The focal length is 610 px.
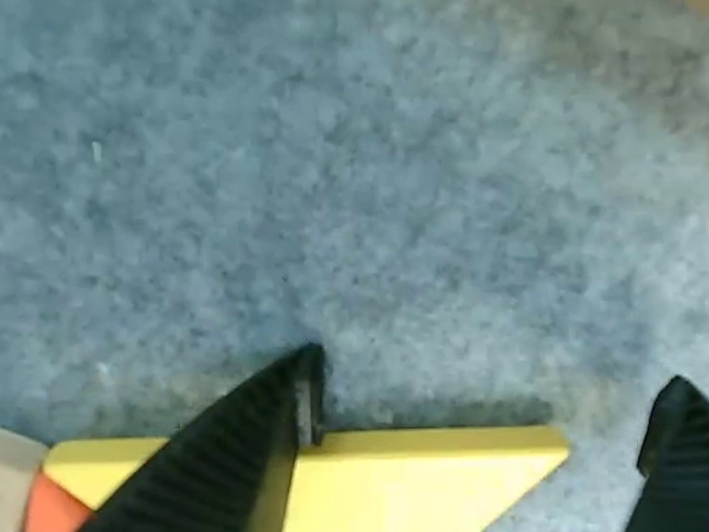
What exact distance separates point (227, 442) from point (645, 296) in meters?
0.081

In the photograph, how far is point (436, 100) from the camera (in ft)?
0.344

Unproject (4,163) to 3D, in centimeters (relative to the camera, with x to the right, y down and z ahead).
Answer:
(-6.0, -1.8, 10.7)

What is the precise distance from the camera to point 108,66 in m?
0.102

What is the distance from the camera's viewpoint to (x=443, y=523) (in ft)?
0.388

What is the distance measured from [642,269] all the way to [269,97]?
0.248 ft

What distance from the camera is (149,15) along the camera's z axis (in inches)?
3.95

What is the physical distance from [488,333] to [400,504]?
0.036 metres

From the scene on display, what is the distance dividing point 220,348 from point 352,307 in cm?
2.6

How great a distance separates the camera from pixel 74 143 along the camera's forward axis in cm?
10.6

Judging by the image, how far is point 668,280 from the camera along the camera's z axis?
0.116 meters

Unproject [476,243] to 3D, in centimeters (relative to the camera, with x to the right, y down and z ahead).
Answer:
(2.2, -0.4, 11.3)

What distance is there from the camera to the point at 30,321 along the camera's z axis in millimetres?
115

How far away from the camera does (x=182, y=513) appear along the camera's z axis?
82mm

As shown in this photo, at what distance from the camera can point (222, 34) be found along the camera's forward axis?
0.101m

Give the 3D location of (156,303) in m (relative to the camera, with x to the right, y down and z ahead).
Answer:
(-0.036, 0.007, 0.114)

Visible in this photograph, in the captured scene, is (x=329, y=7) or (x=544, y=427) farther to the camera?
(x=544, y=427)

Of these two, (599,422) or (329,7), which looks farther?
(599,422)

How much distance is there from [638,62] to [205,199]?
79 millimetres

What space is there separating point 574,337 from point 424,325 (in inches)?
1.16

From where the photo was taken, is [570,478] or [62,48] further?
[570,478]
